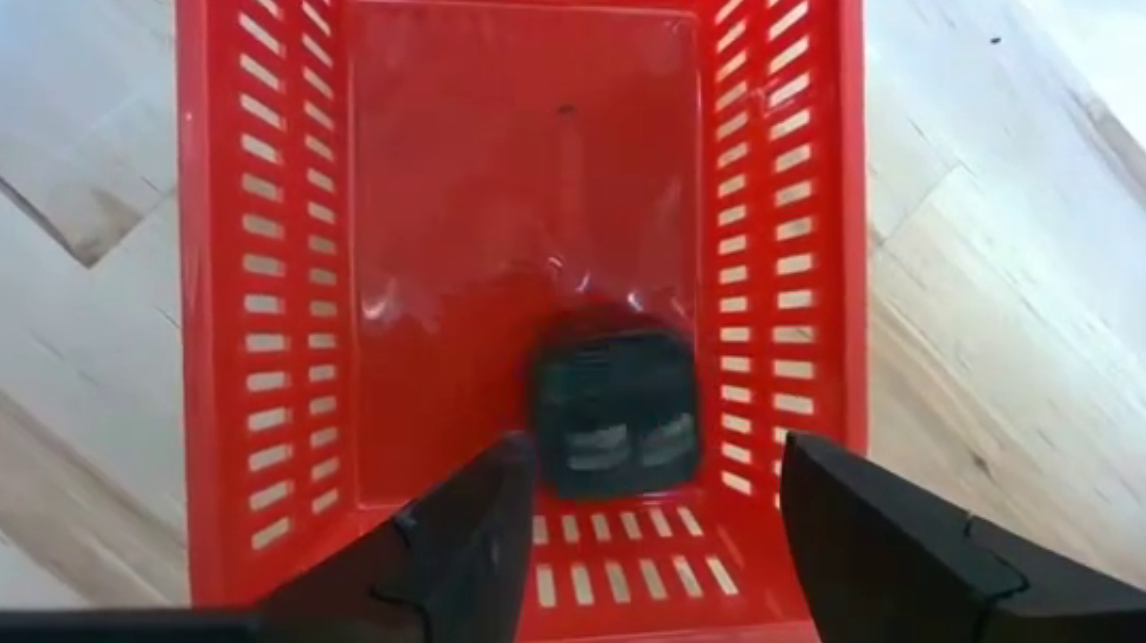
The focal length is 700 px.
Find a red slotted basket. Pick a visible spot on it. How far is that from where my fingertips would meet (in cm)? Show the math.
Where the fingertips would meet: pixel (673, 468), depth ≈ 10.9 cm
Red slotted basket: pixel (269, 290), depth ≈ 13.6 cm
Ahead = object depth - fingertip depth = 13.6 - 10.9 = 2.7 cm
Right of the fingertips ≈ -7.7 cm
Down from the fingertips ≈ -3.0 cm
Total distance = sqrt(ahead^2 + right^2 + down^2) = sqrt(2.7^2 + (-7.7)^2 + (-3.0)^2) = 8.7 cm
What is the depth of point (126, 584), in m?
0.164
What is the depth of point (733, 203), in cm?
16.7
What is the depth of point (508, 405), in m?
0.174
